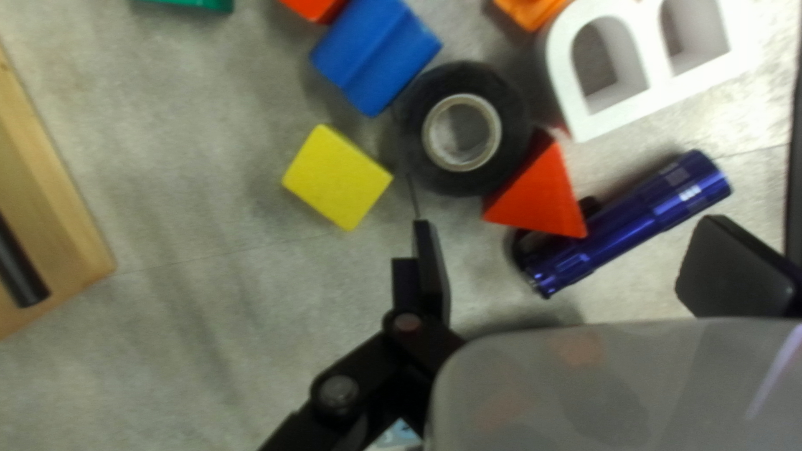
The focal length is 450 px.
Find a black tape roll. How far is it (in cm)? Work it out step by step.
Location: (469, 171)
Edges: (461, 61), (470, 196)
Apparent size = √((470 - 461)² + (196 - 61)²) = 135 px
Physical size ≈ 5.4 cm
Depth = focal length · physical size / apparent size = 450 · 5.4 / 135 = 18.0 cm
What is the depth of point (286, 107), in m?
0.221
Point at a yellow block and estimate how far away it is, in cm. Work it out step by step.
Location: (335, 177)
Edges: (300, 150), (373, 204)
Apparent size = √((373 - 300)² + (204 - 150)²) = 91 px
Physical size ≈ 3.9 cm
Depth = focal length · physical size / apparent size = 450 · 3.9 / 91 = 19.3 cm
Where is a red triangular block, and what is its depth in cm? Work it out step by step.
Location: (533, 206)
Edges: (483, 218), (572, 188)
Apparent size = √((572 - 483)² + (218 - 188)²) = 94 px
Physical size ≈ 3.6 cm
Depth = focal length · physical size / apparent size = 450 · 3.6 / 94 = 17.2 cm
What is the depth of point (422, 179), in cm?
19.4
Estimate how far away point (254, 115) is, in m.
0.225
